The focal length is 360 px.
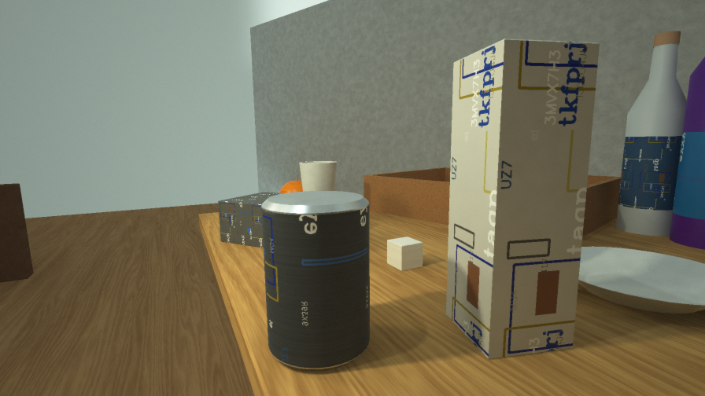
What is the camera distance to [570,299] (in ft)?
0.827

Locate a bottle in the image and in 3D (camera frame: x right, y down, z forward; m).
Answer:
(653,145), at (0.447, -0.078, 0.540)

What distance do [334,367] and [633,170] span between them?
575 millimetres

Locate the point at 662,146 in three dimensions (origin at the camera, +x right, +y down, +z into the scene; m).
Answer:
(0.456, -0.076, 0.534)

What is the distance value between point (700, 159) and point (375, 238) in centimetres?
44.5

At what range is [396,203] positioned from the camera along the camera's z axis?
0.725 meters

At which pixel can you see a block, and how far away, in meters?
(404, 253), 0.415 meters

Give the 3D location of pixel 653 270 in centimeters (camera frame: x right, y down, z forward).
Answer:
(31.9, 7.7, 38.6)

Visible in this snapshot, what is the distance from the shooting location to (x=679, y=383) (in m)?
0.222

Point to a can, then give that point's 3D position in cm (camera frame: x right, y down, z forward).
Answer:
(317,277), at (-2.1, 4.9, 22.3)

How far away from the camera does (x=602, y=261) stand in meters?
0.410

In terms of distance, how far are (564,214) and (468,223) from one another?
62mm

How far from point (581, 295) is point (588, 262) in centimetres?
7.8

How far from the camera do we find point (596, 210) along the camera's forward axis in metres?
0.589

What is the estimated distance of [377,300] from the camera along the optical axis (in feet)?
1.119

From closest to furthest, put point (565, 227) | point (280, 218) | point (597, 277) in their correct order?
point (280, 218) → point (565, 227) → point (597, 277)

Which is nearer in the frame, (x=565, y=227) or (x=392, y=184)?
(x=565, y=227)

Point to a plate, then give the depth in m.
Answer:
(644,279), 0.374 m

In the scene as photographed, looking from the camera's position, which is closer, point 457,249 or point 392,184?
point 457,249

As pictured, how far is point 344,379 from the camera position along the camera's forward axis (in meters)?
0.228

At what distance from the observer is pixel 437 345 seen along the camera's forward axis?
266mm
